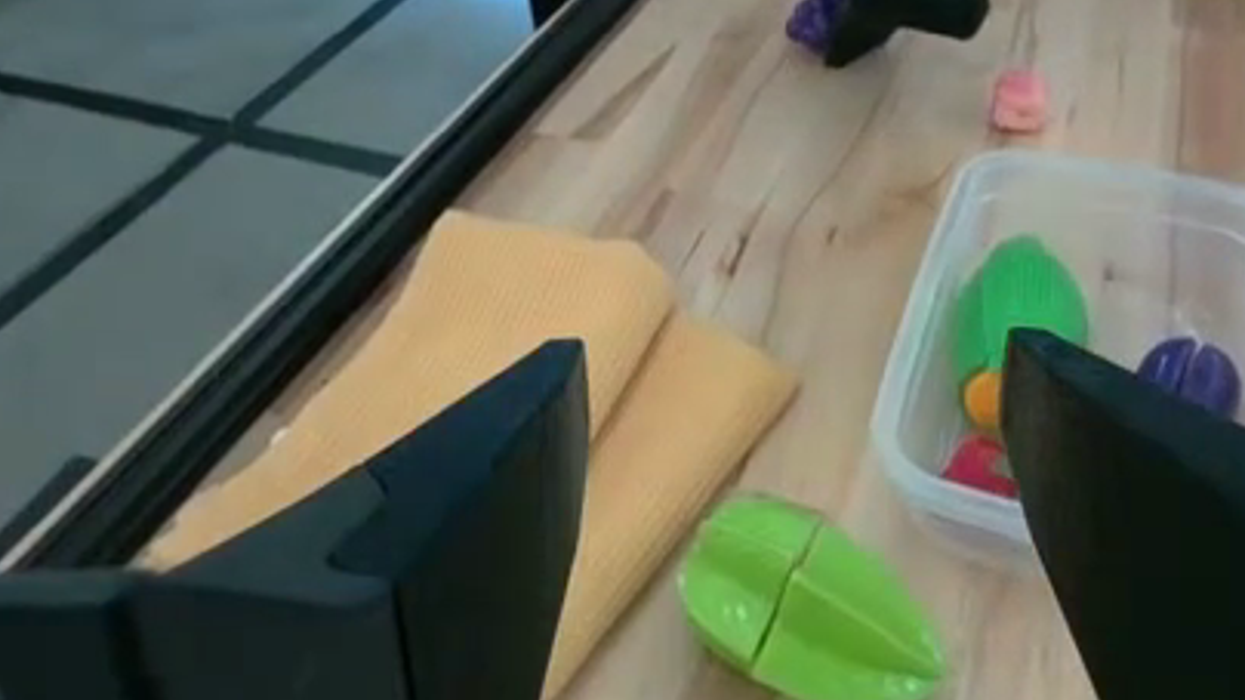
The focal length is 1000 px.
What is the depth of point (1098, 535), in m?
0.084
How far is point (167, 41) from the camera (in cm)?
245.3
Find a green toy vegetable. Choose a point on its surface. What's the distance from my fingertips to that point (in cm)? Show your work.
Where the fingertips would meet: pixel (790, 380), depth: about 11.0 cm
Green toy vegetable: pixel (799, 605), depth: about 27.7 cm
Ahead = object depth - fingertip depth = 27.7 - 11.0 = 16.7 cm
Right of the fingertips: about 1.8 cm
Down from the fingertips: about 9.2 cm
Distance = sqrt(ahead^2 + right^2 + down^2) = sqrt(16.7^2 + 1.8^2 + 9.2^2) = 19.2 cm
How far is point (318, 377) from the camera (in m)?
0.399
